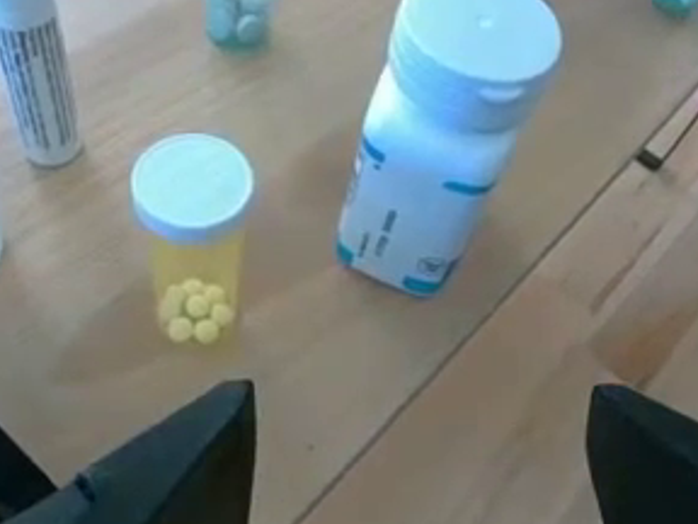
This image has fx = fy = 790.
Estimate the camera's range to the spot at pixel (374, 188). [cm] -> 20.4 cm
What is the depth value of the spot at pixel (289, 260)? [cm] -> 23.6 cm
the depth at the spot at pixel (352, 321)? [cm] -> 22.8 cm
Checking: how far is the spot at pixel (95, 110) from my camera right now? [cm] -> 25.8 cm
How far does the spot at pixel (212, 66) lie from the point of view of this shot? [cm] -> 27.6 cm
